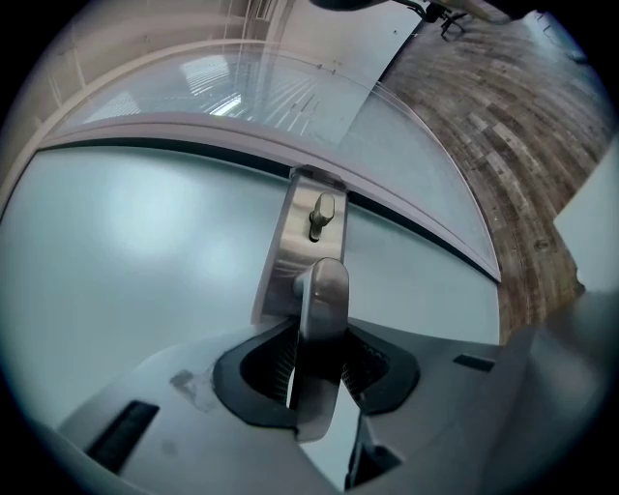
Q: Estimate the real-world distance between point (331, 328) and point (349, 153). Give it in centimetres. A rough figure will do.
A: 29 cm.
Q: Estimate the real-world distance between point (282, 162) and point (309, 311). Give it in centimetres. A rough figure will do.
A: 17 cm.
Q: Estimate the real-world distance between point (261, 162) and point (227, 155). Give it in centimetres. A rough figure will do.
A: 5 cm.
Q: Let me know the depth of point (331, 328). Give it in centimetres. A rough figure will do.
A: 8 cm.
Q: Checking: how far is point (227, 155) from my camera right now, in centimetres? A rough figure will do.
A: 16 cm.
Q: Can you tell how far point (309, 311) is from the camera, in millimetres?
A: 78 mm.
